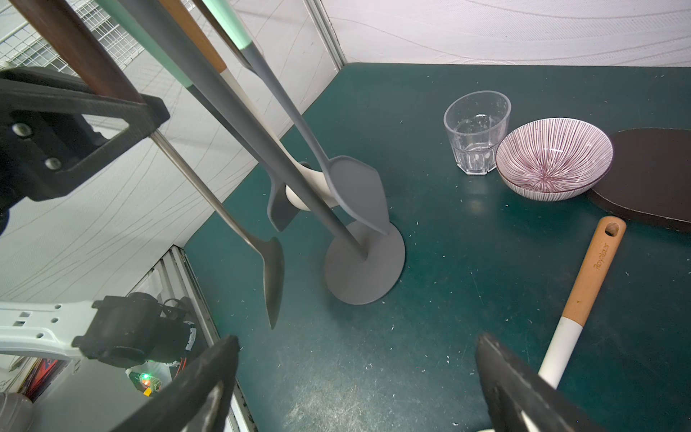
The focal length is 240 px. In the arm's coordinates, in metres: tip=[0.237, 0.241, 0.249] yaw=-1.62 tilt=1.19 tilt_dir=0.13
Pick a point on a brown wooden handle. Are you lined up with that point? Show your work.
Brown wooden handle: at (87, 54)
Where the gripper would land if lowered straight down: (442, 398)
Gap right in the image ~ -0.131 m
Gap up in the image ~ 0.140 m
Image right, in the arm's axes = (cos(yaw), sin(yaw)) = (cos(-1.62), sin(-1.62)) = (-0.049, -0.999)
Image up, in the arm's axes = (-sin(yaw), cos(yaw)) = (0.999, -0.049)
Move = gap right * image right + gap up * image up = -0.131 * (-0.049, -0.999) + 0.140 * (0.999, -0.049) = (0.146, 0.124) m
Target = tip + move = (0.237, 0.241) + (0.146, 0.124) = (0.383, 0.365) m
Length of the move = sqrt(0.146**2 + 0.124**2) = 0.192 m
Lined up (within 0.02 m)? 0.192 >= 0.02, so no
